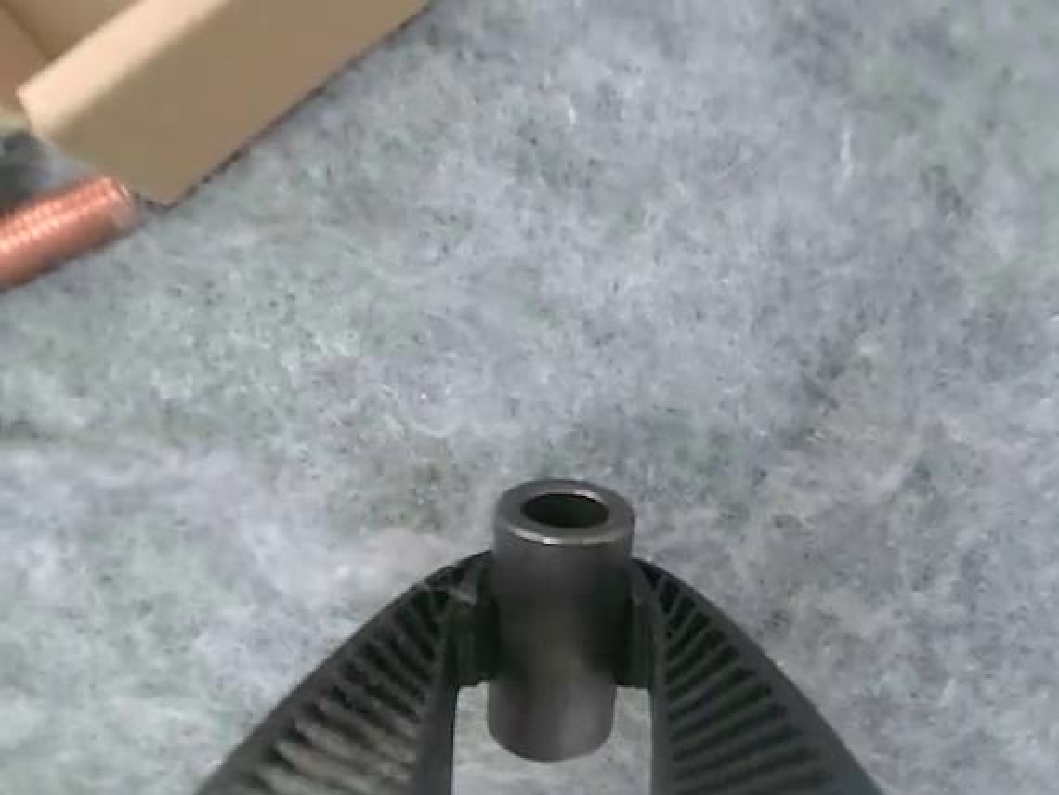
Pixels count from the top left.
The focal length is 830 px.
If a hand at the photo's centre reaches for the cardboard box at <207, 77>, does it go right or left?
Options: right | left
left
When the copper bolt at <65, 227> is dragged toward the photo's centre, which side of it trails, right or left?
Options: left | right
left
Would someone who claims the copper bolt at <65, 227> lies right of the image centre be mistaken?
Options: yes | no
yes
